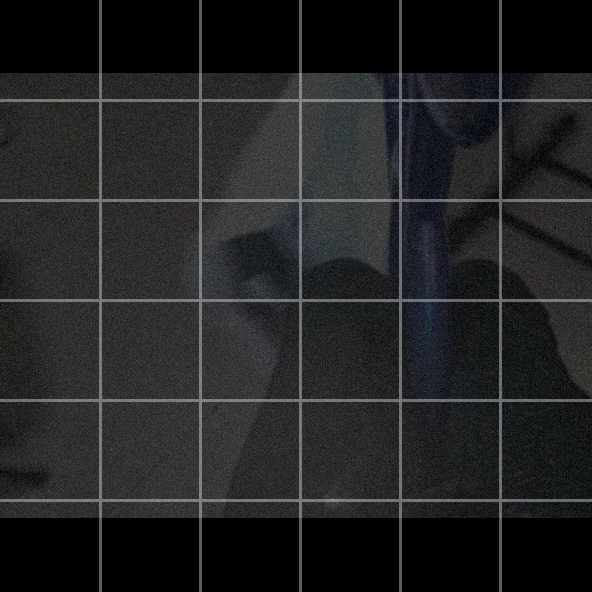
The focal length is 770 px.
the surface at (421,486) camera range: 6.8 cm.
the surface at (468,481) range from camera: 6.3 cm.
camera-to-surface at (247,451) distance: 7.0 cm.
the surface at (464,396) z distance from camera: 7.0 cm.
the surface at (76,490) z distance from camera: 103.1 cm.
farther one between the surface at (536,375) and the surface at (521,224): The surface at (521,224).
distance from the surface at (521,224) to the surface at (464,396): 107.2 cm.
